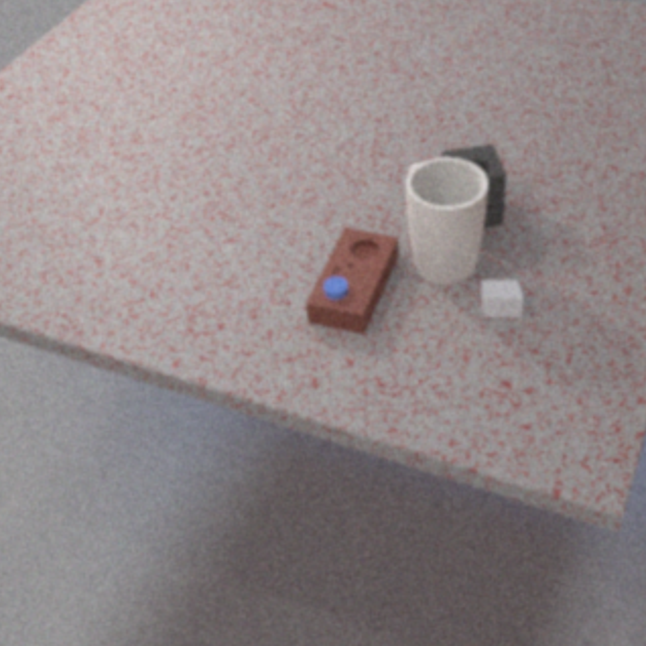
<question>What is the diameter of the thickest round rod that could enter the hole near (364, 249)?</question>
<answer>Approximately 33mm</answer>
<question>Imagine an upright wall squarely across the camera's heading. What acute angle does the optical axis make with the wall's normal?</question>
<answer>Approximately 46 degrees</answer>
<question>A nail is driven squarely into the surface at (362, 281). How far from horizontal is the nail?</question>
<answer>Approximately 89 degrees</answer>
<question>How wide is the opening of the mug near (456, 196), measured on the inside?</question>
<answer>Approximately 81mm</answer>
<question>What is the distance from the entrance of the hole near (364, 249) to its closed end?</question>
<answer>Approximately 10mm</answer>
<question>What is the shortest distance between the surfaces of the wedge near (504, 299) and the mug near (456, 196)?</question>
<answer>Approximately 15mm</answer>
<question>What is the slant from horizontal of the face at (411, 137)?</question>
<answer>Approximately 0 degrees</answer>
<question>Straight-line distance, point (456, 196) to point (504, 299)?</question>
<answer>Approximately 143mm</answer>
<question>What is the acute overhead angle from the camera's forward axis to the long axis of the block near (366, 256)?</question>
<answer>Approximately 25 degrees</answer>
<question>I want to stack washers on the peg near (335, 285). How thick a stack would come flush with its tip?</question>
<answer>Approximately 10mm</answer>
